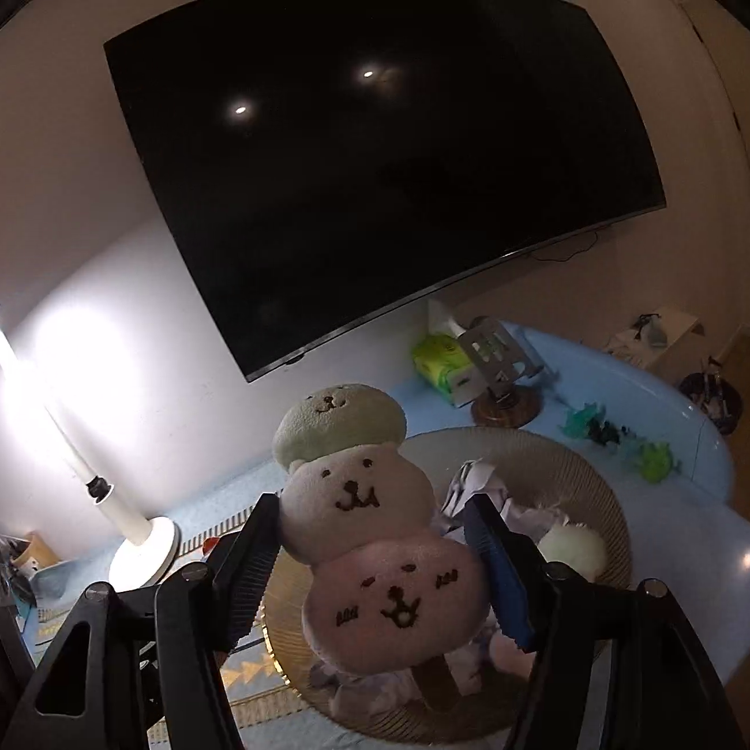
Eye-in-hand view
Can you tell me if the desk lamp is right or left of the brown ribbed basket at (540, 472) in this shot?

left

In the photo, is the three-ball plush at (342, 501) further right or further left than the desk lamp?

right

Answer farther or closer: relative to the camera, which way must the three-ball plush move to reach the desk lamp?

farther

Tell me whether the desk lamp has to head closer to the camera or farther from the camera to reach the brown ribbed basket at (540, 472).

closer

